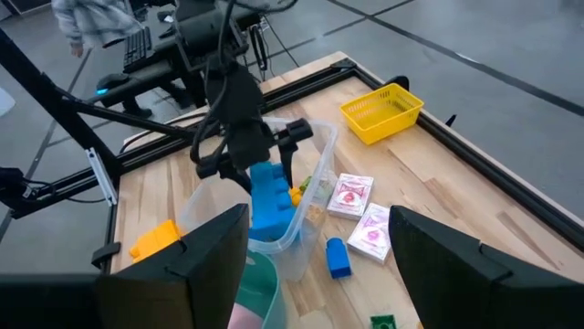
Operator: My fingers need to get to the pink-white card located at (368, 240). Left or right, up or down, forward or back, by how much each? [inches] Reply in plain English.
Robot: Your fingertips get to the pink-white card located at (368, 240) if you move the hand 4.4 inches right, 9.1 inches down and 12.5 inches forward.
